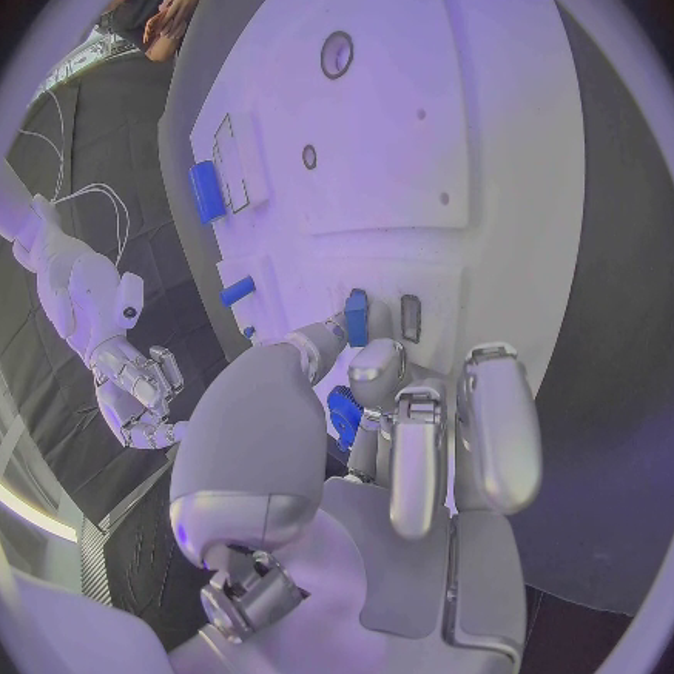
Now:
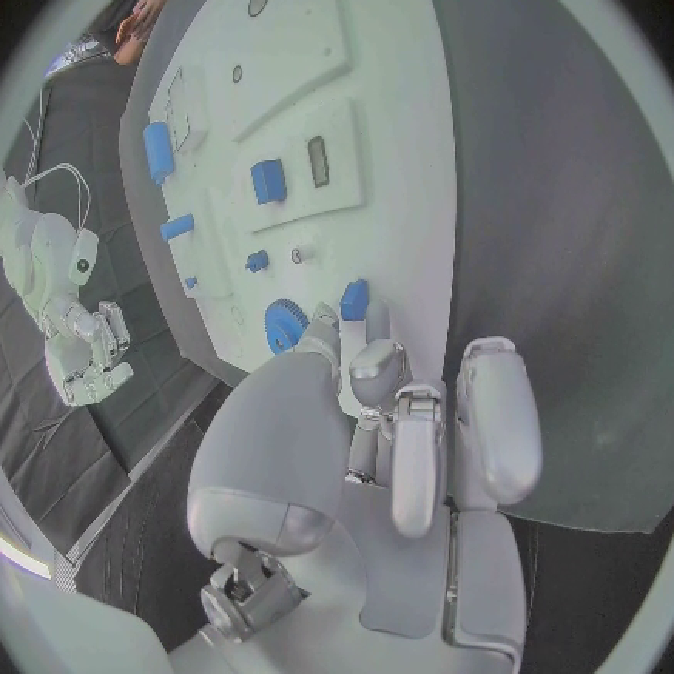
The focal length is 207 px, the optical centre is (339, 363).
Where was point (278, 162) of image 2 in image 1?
[362, 295]
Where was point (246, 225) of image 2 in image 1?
[316, 320]
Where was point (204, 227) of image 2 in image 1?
[267, 296]
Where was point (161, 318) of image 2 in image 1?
[204, 311]
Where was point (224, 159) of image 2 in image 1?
[291, 241]
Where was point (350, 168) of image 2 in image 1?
[441, 342]
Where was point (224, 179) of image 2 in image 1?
[290, 260]
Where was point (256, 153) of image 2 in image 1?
[334, 263]
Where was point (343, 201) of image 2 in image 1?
[427, 362]
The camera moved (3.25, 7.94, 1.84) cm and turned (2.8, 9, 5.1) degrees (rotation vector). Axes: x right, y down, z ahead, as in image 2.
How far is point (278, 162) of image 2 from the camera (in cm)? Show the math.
Same point in image 1: (362, 295)
Lens distortion: too large to triangulate
Estimated depth ≈ 11.2 cm
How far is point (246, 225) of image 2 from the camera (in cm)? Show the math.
Same point in image 1: (316, 320)
Lens distortion: too large to triangulate
Estimated depth ≈ 16.0 cm
